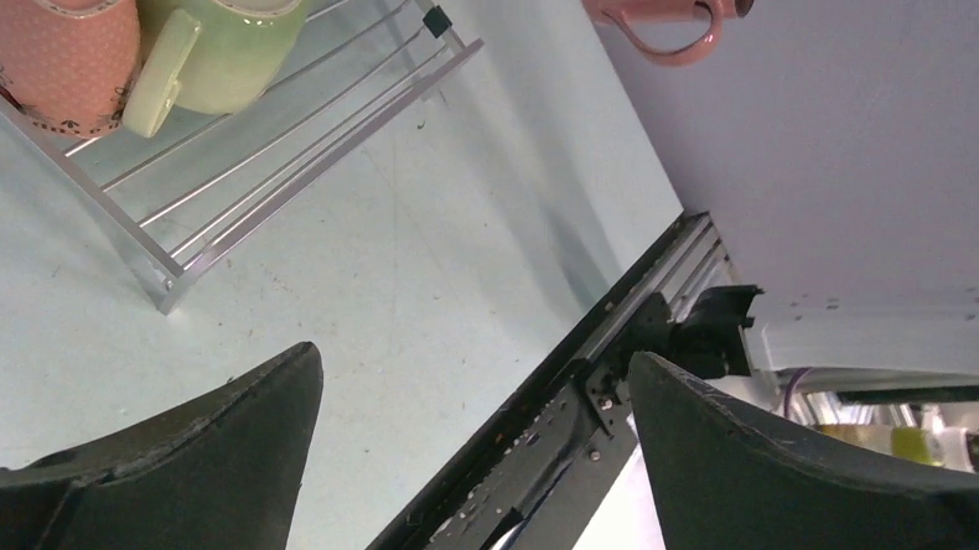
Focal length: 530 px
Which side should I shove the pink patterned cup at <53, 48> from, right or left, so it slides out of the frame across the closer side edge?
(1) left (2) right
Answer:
2
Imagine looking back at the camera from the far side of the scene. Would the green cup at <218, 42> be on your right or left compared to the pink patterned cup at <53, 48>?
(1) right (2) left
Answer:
2
